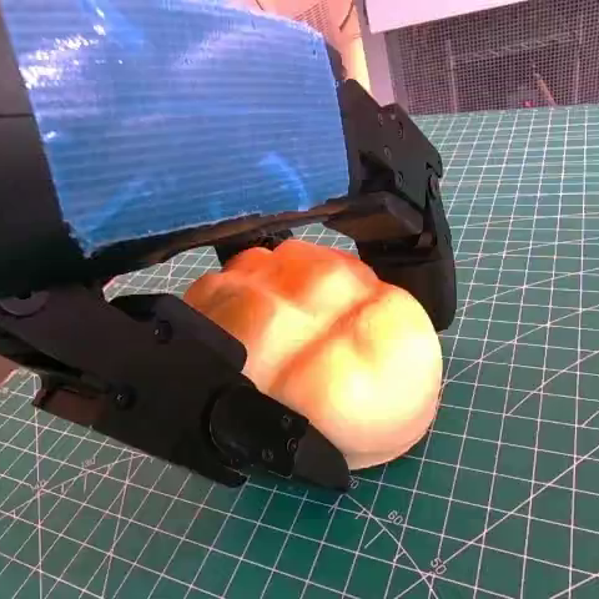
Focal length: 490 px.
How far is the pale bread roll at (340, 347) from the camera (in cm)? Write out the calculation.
True size ≈ 7.1 cm
Edges: (237, 256), (430, 426)
Size in the image = sqrt((430 - 237)^2 + (426 - 256)^2) = 257 px
Distance from the camera = focal length * true size / size in the image = 490 * 7.1 / 257 = 13.5 cm
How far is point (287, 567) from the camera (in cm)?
12.3
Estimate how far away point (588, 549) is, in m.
0.112
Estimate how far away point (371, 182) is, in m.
0.114
